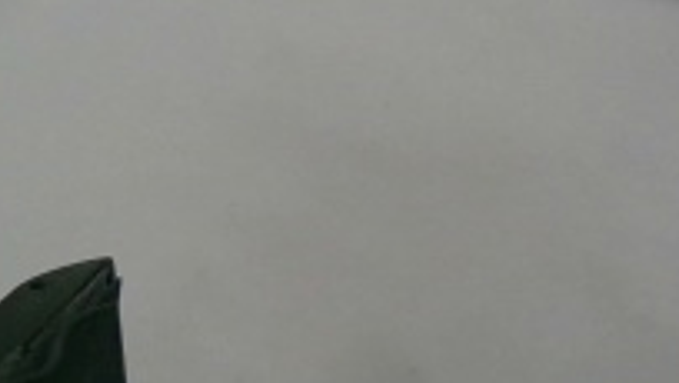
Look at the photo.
what depth is pixel (x=321, y=178) at
a. 0.17 m
b. 0.09 m
c. 0.12 m
d. 0.24 m
Answer: a
Say the depth of pixel (x=480, y=251).
a. 0.16 m
b. 0.42 m
c. 0.25 m
Answer: a
Find the distance between pixel (x=337, y=94) and the camera.
a. 0.12 m
b. 0.19 m
c. 0.28 m
Answer: b
Depth difference? pixel (x=291, y=108) vs. pixel (x=377, y=381).
a. 0.05 m
b. 0.07 m
Answer: a
Kindly provide the distance between pixel (x=321, y=178) and pixel (x=377, y=381).
a. 0.09 m
b. 0.05 m
Answer: b
Pixel (x=364, y=108) is how far from the camera?
a. 0.18 m
b. 0.39 m
Answer: a
Compute the depth of pixel (x=334, y=208) in camera coordinates.
a. 0.11 m
b. 0.16 m
Answer: b
